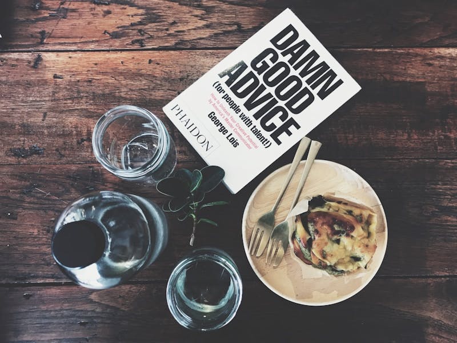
* **Euclidean distance the fork at (x=289, y=223) to the book at (x=261, y=99):** 13.9 centimeters.
* **Euclidean distance the point at (x=8, y=214) to the wooden plate at (x=291, y=267):** 31.9 centimeters.
* **Euclidean distance the point at (x=313, y=274) to the point at (x=40, y=212):** 30.8 centimeters.
* **the book z-depth:** 62.5 centimeters.
